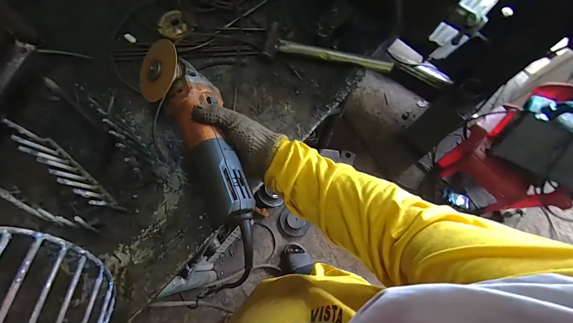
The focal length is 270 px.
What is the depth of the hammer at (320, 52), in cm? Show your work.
Edge pixels: (269, 29), (391, 71)
Physical size across the view ~ 24.3 cm
Size in the image = sqrt((391 - 269)**2 + (71 - 29)**2) = 129 px
Distance from the camera = focal length * physical size / size in the image = 270 * 24.3 / 129 = 50.9 cm
